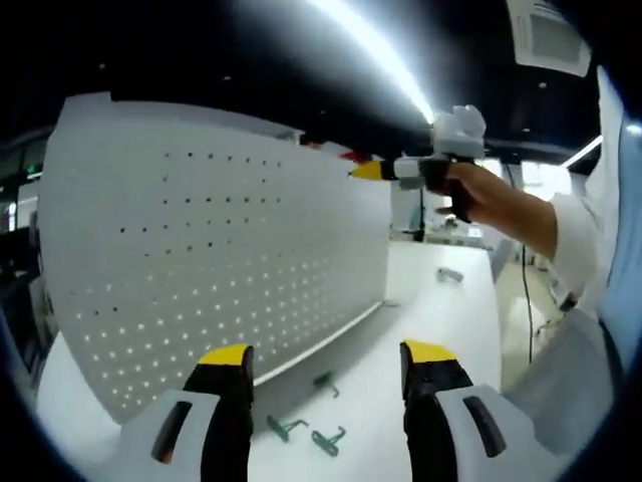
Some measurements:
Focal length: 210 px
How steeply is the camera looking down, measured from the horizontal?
roughly 8 degrees
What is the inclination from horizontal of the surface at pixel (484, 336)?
roughly 0 degrees
